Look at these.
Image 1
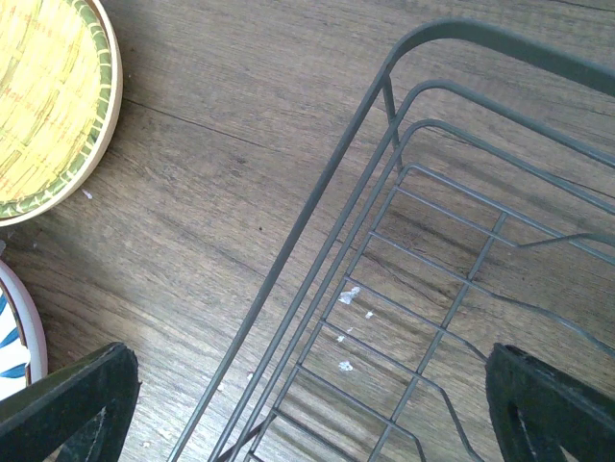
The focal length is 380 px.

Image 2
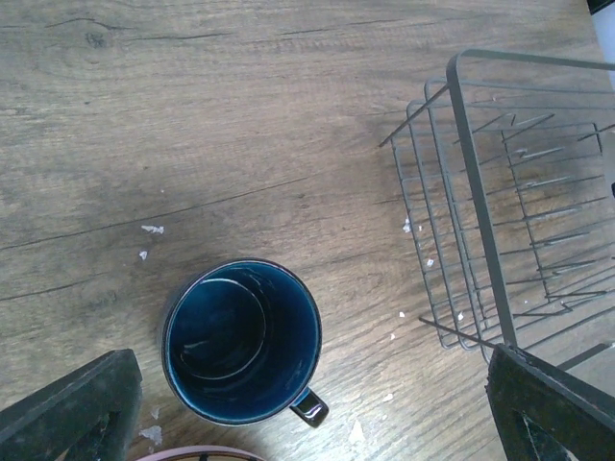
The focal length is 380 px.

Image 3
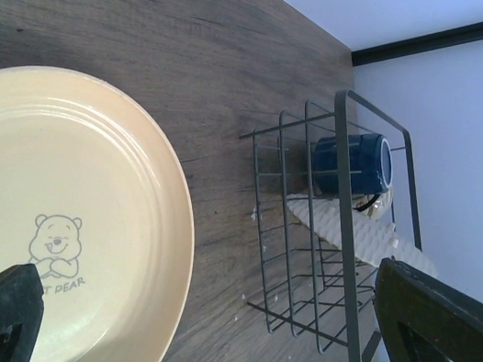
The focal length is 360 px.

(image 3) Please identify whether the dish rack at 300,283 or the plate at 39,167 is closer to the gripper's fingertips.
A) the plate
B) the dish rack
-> A)
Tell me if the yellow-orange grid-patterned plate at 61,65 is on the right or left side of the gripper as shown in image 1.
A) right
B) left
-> B)
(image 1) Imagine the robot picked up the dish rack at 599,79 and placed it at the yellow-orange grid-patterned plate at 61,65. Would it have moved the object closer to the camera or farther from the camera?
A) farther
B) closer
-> A)
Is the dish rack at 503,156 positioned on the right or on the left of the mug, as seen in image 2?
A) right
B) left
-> A)
